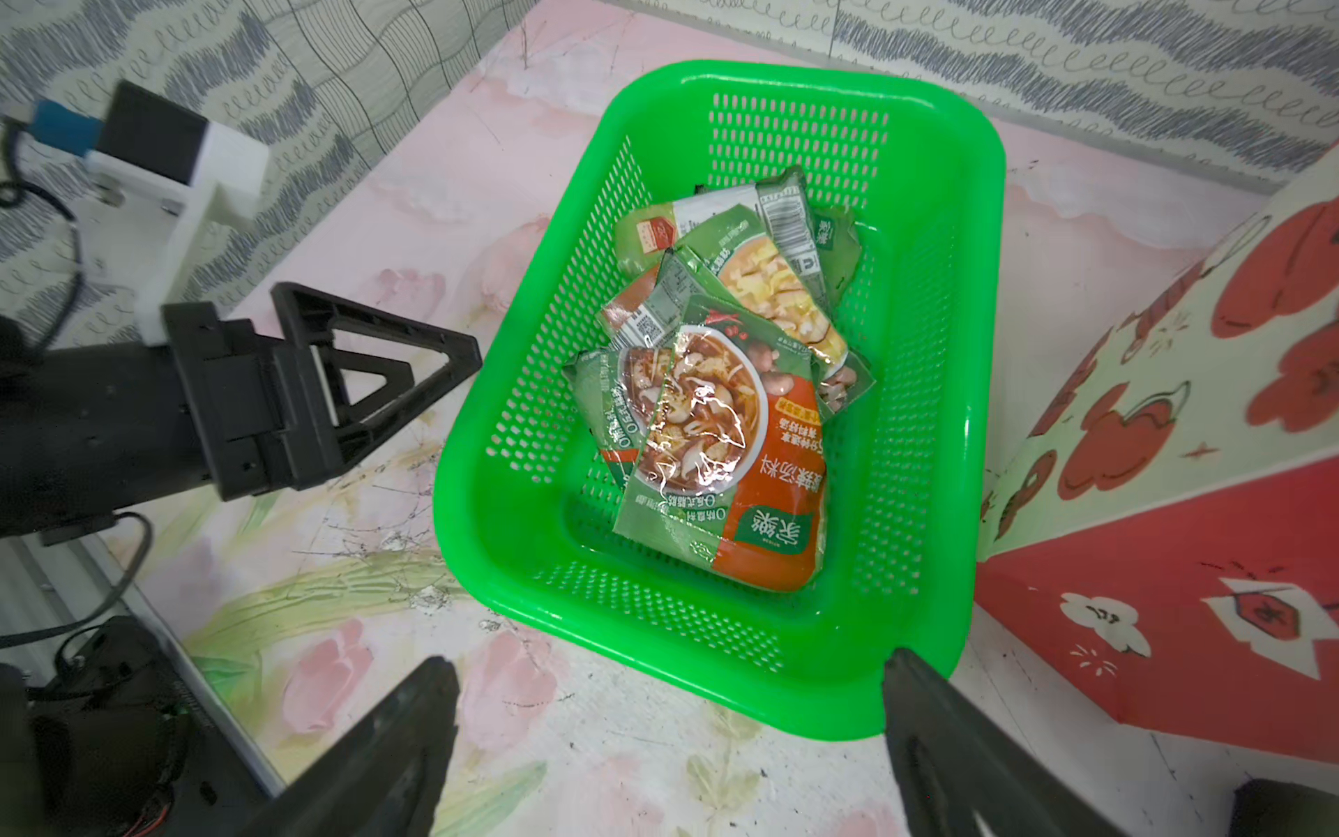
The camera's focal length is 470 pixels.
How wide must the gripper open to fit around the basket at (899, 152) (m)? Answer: 0.266 metres
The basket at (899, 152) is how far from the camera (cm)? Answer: 33.8 centimetres
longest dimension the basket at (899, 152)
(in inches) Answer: 14.8 inches
